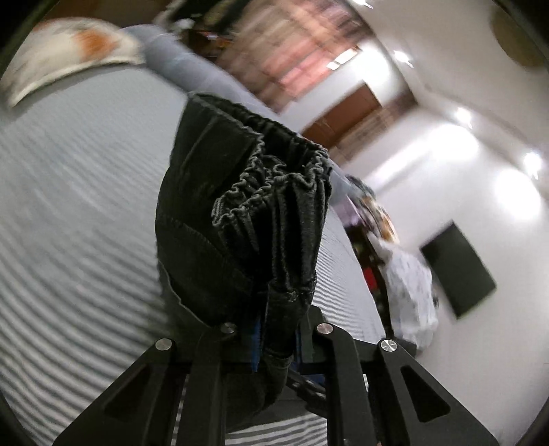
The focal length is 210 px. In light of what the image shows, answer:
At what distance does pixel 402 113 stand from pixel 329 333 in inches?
177.10

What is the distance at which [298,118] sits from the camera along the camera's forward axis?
3224 mm

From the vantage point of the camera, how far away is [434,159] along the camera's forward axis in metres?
2.33

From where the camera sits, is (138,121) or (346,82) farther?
(346,82)

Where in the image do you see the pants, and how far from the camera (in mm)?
[240, 220], 74 mm

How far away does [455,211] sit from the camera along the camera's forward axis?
6.153ft

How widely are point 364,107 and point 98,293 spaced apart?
4.16 meters

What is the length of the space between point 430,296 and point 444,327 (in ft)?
1.38

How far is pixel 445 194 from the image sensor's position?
80.40 inches

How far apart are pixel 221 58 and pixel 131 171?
3.23 m

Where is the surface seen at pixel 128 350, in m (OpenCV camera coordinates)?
(-0.160, 0.129, 0.160)

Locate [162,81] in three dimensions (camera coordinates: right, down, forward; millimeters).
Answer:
(-458, -610, 599)

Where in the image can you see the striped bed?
(86,223)

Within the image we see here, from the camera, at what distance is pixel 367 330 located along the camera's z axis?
2.307ft

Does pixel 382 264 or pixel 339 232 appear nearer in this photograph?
pixel 339 232

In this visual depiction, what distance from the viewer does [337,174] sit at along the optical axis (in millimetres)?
1175

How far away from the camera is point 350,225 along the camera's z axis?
7.416 feet

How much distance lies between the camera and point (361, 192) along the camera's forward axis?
2.59 metres
